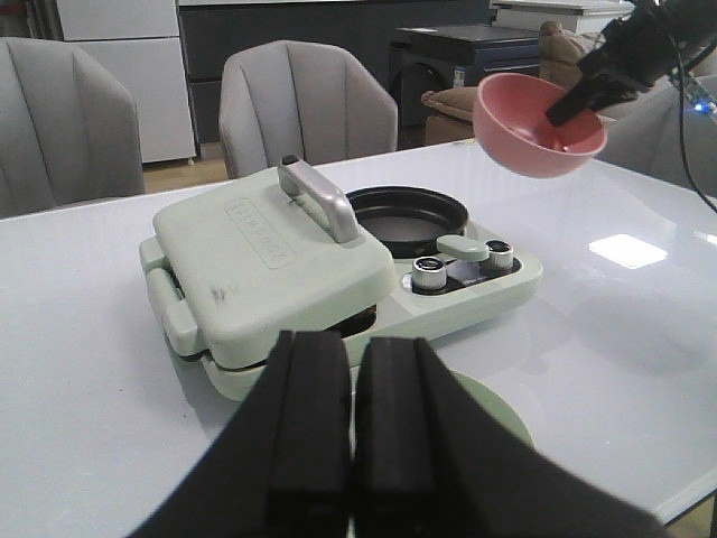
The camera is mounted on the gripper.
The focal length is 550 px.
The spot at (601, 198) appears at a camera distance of 89cm.
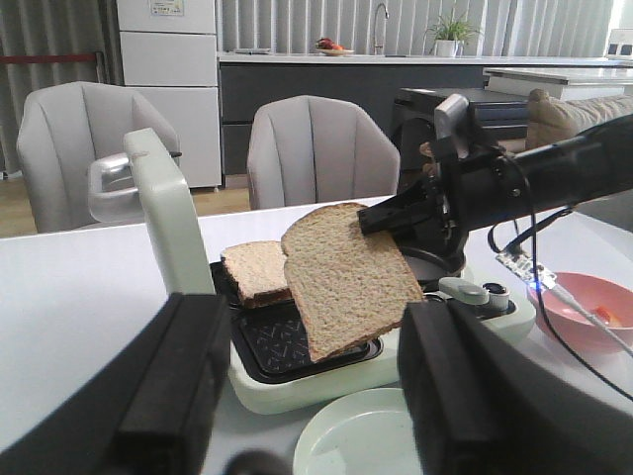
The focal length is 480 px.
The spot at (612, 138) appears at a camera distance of 39cm.
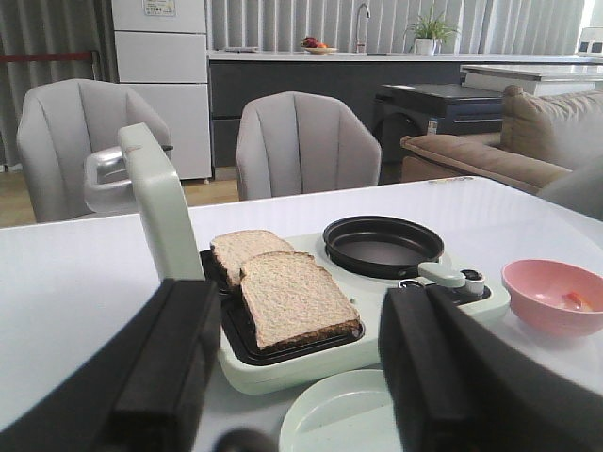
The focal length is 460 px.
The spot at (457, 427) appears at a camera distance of 8cm.
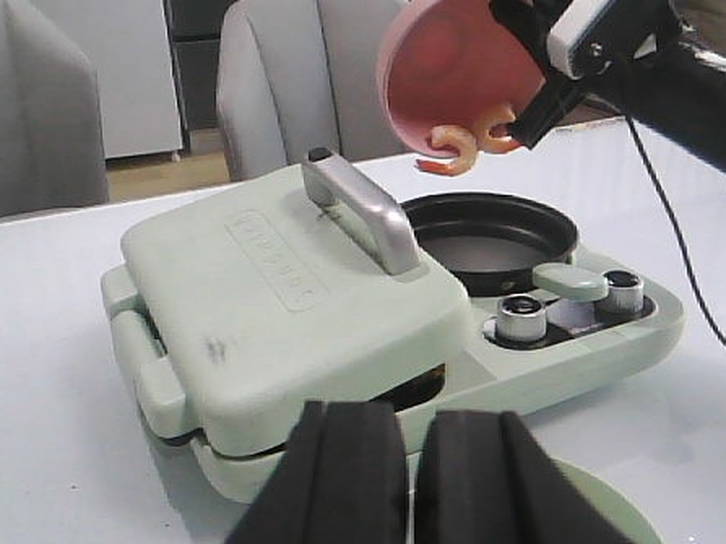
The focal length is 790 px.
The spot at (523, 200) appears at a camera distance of 69cm.
